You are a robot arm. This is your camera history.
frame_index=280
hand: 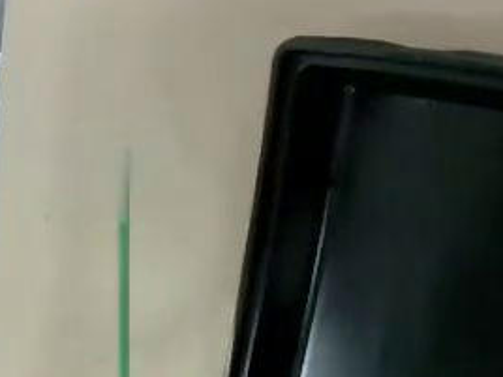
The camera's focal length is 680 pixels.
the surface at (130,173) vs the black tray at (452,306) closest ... The black tray at (452,306)
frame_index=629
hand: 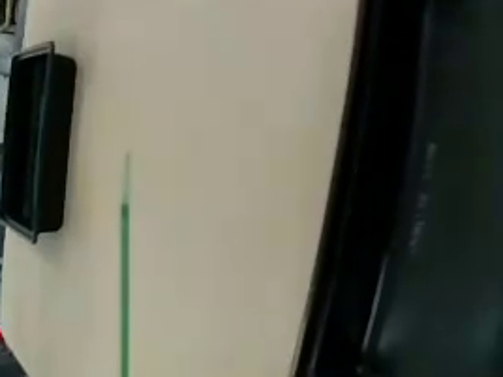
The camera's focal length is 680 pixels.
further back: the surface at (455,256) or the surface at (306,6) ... The surface at (306,6)
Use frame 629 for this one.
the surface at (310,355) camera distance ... 27.1 centimeters
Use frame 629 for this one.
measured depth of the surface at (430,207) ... 26.3 centimeters
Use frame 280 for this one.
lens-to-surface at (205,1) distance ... 32.2 centimeters
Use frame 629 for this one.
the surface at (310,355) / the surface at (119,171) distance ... 28.6 centimeters
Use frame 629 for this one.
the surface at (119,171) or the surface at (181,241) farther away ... The surface at (119,171)
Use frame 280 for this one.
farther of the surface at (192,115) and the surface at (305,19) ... The surface at (192,115)
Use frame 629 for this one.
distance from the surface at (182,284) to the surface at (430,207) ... 20.6 centimeters
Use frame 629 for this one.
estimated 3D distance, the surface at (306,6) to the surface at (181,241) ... 17.5 centimeters
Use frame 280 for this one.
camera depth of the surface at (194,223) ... 32.9 centimeters
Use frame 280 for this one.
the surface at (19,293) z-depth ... 49.3 centimeters
